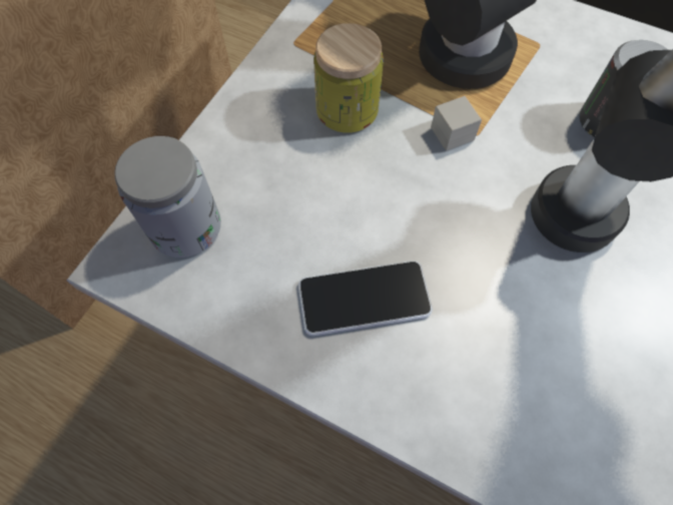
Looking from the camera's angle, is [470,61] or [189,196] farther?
[470,61]

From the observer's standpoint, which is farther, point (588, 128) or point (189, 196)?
point (588, 128)

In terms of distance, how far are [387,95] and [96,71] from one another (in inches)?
23.17

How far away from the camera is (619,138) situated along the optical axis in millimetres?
480

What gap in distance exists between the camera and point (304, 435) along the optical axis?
3.852 ft

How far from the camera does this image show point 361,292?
610 millimetres

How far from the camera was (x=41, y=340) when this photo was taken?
1.269 metres

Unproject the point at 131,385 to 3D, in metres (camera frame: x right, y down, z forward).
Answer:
(-0.464, 0.301, 1.223)

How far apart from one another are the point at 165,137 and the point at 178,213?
8.1cm

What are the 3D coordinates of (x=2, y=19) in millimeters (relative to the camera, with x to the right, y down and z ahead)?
(-491, -342, 794)

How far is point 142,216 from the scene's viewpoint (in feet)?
1.807

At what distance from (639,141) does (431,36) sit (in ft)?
1.195

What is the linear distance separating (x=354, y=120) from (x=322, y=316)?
259mm

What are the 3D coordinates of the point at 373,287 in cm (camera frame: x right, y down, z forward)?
(4.1, 3.9, 61.3)

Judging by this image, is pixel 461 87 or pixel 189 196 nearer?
pixel 189 196

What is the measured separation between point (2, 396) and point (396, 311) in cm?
105.3

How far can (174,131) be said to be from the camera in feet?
4.311

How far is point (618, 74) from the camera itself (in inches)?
20.27

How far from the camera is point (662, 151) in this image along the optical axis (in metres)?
0.471

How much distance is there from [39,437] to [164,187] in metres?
0.925

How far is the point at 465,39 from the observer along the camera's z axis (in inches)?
26.59
